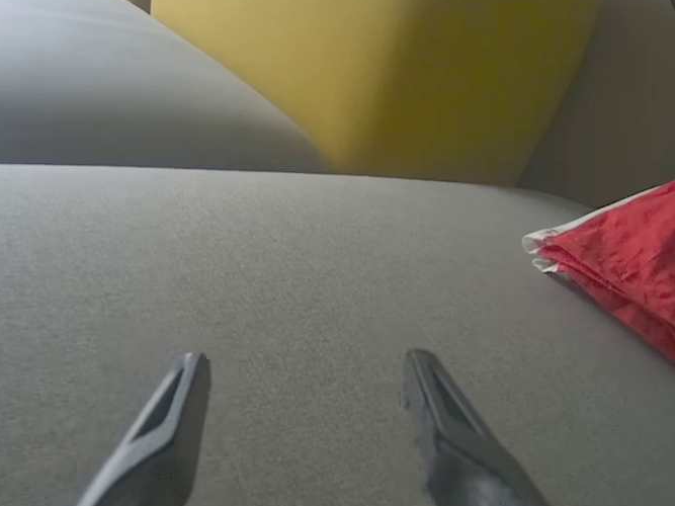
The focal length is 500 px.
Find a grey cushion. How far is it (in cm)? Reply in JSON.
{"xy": [0, 66], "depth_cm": 57.6}
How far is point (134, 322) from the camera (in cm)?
22.5
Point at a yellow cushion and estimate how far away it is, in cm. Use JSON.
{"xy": [405, 37], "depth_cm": 58.0}
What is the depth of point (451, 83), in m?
0.620
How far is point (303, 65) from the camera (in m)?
0.701
